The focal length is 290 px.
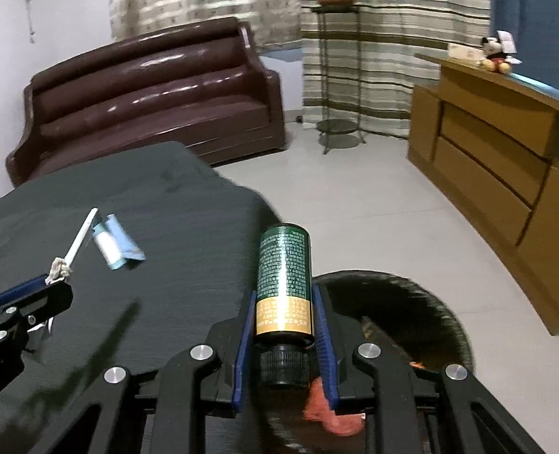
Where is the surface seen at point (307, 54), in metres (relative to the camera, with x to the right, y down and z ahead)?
(0.196, -1.251, 1.811)

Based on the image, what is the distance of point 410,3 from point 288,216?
1493mm

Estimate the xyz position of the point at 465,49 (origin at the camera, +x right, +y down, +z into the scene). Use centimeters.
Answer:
(81.8, -78.8, 89.4)

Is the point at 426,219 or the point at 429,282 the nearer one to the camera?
the point at 429,282

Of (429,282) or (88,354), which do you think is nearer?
(88,354)

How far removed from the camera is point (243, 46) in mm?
1744

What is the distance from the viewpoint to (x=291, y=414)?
0.241 m

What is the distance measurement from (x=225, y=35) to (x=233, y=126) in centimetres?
81.3

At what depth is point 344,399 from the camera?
0.061 metres

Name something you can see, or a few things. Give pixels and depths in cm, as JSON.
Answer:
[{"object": "bin", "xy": [441, 309], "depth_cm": 27.9}, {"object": "green bottle", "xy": [282, 272], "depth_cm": 11.0}]

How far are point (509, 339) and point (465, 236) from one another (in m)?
0.501

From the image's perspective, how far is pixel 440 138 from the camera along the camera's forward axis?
3.816 feet

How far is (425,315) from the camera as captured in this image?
295 mm

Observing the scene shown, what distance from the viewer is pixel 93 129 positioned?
158.2cm

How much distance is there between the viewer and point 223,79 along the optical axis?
1775 millimetres

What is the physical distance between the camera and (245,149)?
169.6cm

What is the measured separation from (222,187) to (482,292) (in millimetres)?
922

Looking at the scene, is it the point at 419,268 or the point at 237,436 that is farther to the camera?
the point at 419,268
